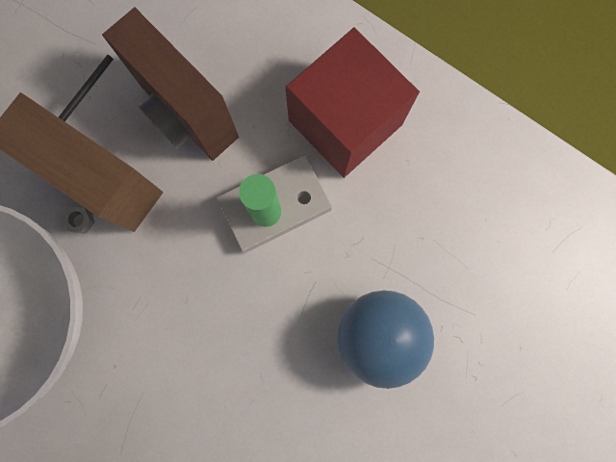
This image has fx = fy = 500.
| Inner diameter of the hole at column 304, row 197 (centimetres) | 0.9 |
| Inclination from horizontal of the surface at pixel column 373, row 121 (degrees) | 0 |
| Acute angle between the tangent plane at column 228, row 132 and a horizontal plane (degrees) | 90 |
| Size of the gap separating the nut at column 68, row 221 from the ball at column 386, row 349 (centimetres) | 17.5 |
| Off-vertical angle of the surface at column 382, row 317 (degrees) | 60 |
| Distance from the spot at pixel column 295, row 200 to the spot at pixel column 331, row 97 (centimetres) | 7.0 |
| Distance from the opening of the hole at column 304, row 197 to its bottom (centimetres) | 1.2 |
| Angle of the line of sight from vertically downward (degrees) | 9 |
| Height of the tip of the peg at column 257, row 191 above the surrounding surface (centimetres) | 5.7 |
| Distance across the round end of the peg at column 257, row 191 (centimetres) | 2.0 |
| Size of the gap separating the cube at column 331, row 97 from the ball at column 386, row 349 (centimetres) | 7.9 |
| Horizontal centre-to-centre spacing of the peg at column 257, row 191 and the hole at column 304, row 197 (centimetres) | 2.6 |
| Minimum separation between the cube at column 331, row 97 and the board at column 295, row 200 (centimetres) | 1.1 |
